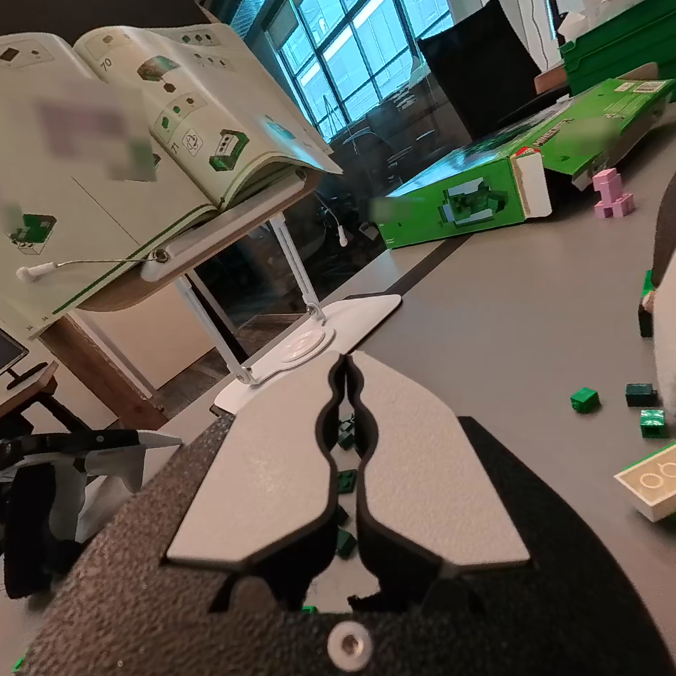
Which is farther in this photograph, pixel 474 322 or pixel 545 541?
pixel 474 322

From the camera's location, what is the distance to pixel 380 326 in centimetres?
41.7

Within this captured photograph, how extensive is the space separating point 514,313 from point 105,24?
444mm

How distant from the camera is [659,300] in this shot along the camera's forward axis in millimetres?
164

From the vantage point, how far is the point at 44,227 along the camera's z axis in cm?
29.5

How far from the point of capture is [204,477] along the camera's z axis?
76 millimetres

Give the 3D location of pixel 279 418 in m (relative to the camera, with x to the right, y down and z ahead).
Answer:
(-0.015, 0.021, 0.093)

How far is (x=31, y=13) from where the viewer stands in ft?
1.147

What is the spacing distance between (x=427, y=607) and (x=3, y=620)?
41.9cm

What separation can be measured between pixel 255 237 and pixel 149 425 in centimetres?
220.3

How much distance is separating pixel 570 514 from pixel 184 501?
0.242ft

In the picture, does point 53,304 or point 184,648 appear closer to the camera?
point 184,648

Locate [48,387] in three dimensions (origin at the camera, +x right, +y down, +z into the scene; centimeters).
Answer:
(-113.2, 20.2, 149.9)

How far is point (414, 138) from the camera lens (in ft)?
12.619

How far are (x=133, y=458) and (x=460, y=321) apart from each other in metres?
0.336

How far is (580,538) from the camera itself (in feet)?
0.205

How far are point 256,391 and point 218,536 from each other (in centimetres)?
36.9

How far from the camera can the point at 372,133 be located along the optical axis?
3.724 m

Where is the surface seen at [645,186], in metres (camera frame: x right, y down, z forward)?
(0.295, -0.142, 0.377)

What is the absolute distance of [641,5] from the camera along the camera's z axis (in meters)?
0.532
